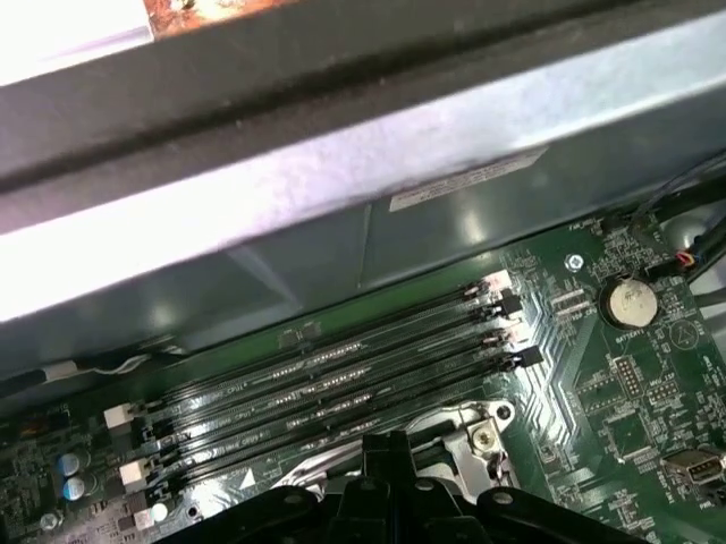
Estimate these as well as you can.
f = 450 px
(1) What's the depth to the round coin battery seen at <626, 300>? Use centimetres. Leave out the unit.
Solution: 18.3
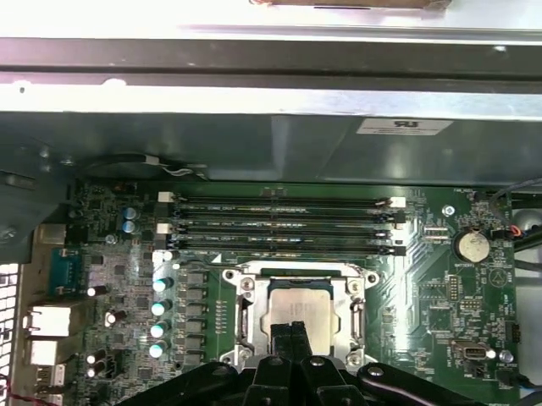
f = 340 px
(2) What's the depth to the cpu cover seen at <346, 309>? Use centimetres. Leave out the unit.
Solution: 21.5
